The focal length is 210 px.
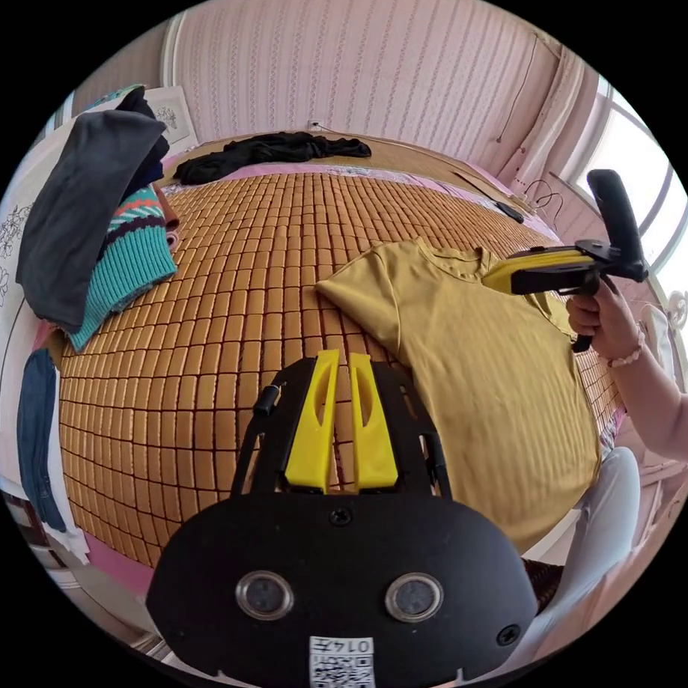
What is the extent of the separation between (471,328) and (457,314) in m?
0.031

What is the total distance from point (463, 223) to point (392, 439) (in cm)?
63.3

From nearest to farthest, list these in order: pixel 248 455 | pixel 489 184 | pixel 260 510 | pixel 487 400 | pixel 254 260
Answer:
pixel 260 510 < pixel 248 455 < pixel 487 400 < pixel 254 260 < pixel 489 184

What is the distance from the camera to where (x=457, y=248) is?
404mm

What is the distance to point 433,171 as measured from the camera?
2.423ft

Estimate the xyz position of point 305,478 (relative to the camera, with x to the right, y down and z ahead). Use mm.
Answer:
(-13, 43, 59)

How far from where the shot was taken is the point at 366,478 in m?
0.059

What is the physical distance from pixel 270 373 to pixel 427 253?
343 millimetres

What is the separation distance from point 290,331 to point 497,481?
0.322m

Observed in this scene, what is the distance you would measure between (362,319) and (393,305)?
0.053 meters

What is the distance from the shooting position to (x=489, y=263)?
38.0 cm

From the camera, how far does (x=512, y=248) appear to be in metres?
0.477

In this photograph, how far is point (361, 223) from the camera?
0.384 meters

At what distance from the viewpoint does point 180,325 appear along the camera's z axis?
23.6 cm

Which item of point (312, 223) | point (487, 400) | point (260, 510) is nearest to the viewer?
point (260, 510)

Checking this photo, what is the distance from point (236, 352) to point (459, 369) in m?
0.278

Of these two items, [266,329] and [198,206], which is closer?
[266,329]

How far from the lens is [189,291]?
0.261 metres

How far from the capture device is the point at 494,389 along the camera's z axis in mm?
243

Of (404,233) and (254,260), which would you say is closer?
(254,260)

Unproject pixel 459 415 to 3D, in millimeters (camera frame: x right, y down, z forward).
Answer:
(139, 86, 221)

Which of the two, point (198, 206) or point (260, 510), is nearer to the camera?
point (260, 510)

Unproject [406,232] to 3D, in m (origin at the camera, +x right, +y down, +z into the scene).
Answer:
(0.132, -0.237, 0.400)
